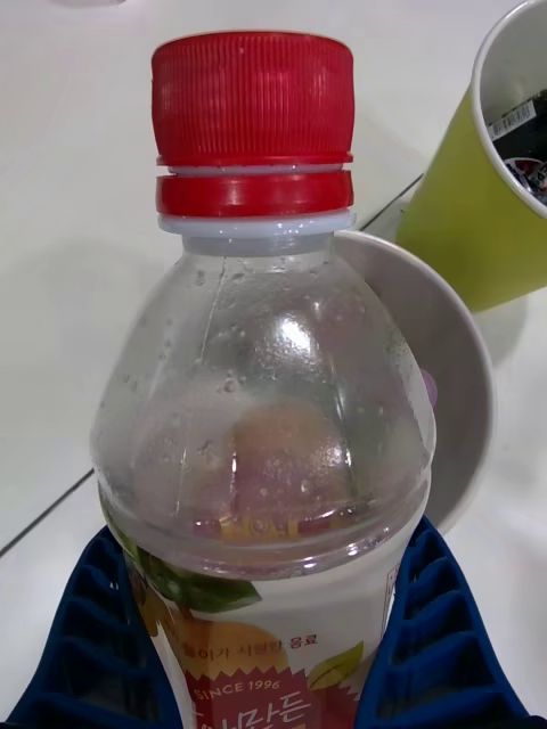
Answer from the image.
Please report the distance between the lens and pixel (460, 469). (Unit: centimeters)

27.1

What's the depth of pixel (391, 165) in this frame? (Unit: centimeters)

53.7

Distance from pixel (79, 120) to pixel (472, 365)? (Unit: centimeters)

50.5

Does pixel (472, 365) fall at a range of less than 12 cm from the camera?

No

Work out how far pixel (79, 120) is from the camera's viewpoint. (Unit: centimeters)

51.1

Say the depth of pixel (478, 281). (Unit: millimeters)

406

